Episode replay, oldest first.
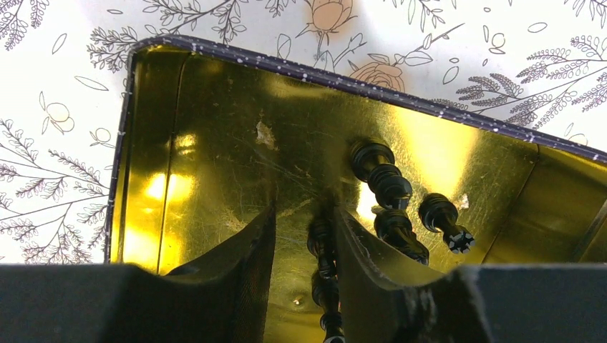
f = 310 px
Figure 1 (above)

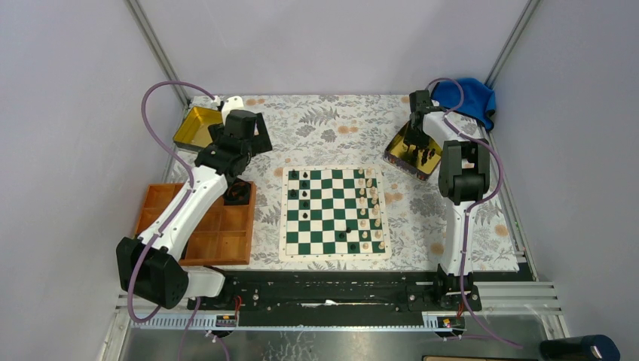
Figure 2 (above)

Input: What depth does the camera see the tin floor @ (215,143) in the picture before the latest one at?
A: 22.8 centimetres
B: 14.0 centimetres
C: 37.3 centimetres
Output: B
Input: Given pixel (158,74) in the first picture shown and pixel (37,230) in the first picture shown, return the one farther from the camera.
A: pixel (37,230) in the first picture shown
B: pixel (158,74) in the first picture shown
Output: A
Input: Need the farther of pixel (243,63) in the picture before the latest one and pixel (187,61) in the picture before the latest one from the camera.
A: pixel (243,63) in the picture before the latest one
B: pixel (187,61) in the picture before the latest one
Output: B
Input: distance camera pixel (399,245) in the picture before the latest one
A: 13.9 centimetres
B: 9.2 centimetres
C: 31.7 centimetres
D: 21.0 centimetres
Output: A
